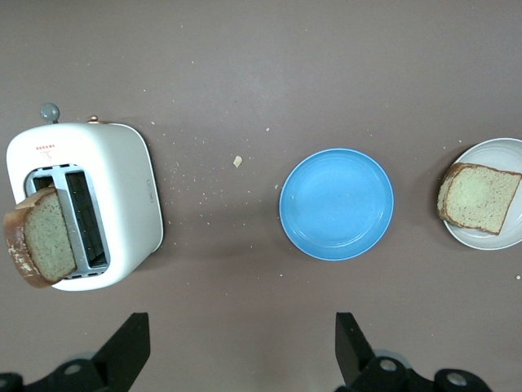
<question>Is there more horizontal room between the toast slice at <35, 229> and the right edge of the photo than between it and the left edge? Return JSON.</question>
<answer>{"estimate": "yes"}</answer>
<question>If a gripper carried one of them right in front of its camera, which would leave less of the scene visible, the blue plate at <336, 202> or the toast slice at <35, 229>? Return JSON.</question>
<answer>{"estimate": "the blue plate"}</answer>
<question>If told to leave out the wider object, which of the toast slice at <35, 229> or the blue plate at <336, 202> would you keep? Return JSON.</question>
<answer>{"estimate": "the toast slice"}</answer>
